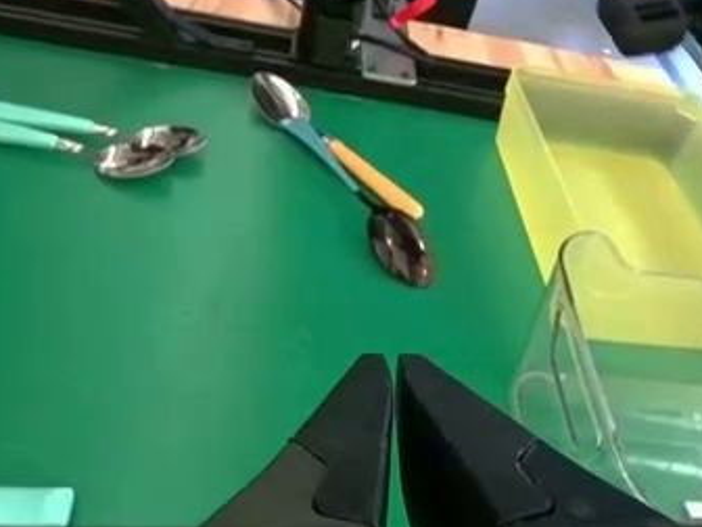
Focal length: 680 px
The distance from the camera to the surface at [494, 241] is 52.0 centimetres.
In camera coordinates, the surface at [214, 42] has a depth of 61.9 centimetres.
As the crow flies, the surface at [657, 377] to the surface at [78, 216] is 40.4 centimetres.
